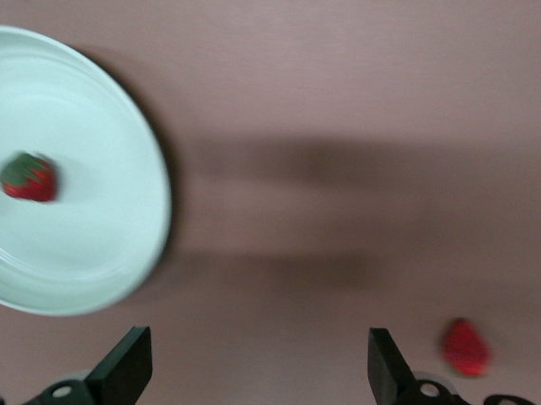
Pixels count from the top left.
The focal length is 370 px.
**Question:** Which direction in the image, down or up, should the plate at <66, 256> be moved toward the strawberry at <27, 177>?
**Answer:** up

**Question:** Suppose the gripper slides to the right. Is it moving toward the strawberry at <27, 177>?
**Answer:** no

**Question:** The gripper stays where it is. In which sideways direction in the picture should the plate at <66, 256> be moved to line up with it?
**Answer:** right

